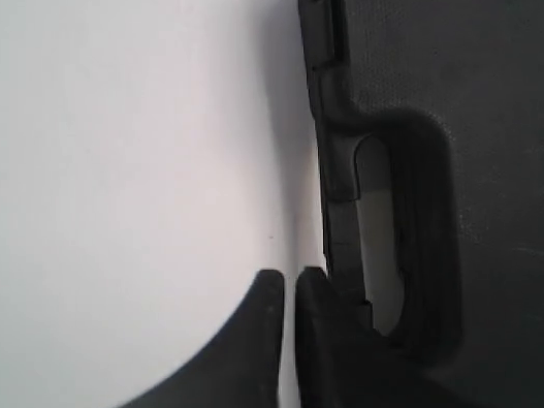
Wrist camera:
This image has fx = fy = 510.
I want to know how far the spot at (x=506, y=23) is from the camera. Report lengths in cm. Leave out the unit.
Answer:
21
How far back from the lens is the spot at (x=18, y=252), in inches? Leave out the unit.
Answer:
10
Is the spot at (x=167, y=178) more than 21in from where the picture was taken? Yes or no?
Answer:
no
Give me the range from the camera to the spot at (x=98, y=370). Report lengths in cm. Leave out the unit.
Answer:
26
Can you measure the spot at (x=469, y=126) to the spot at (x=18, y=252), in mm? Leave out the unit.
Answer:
214
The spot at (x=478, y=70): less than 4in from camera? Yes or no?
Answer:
no
